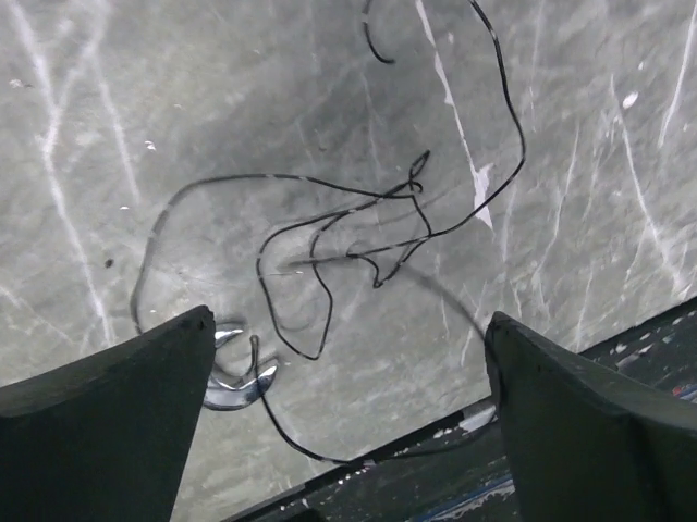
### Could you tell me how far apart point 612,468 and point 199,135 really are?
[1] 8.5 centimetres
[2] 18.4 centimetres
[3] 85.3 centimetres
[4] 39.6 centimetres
2

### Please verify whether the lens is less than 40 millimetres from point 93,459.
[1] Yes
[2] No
2

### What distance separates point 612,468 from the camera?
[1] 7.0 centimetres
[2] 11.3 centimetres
1

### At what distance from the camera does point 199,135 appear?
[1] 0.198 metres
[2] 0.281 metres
1

